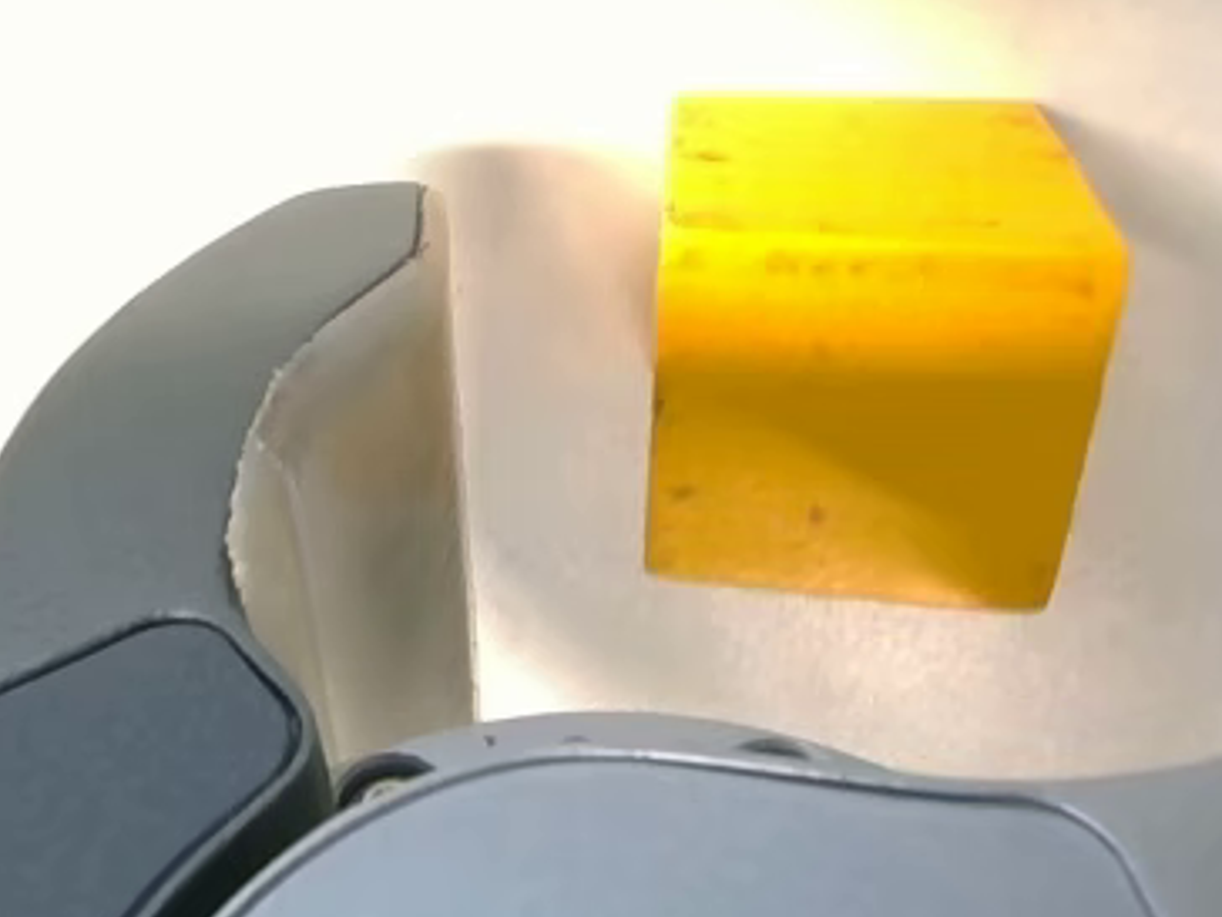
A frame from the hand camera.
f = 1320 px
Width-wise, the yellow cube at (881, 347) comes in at 4.0 cm.
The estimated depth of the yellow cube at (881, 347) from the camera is 12.0 cm.
